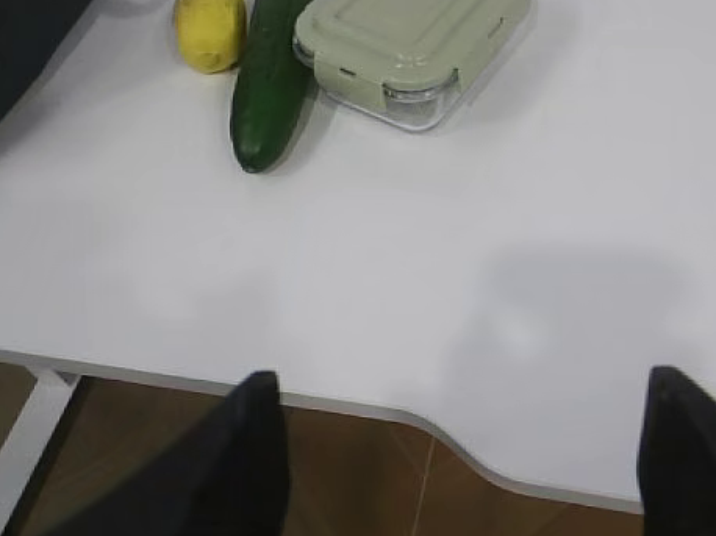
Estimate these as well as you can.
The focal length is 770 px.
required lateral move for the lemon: left
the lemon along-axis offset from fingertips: 16 in
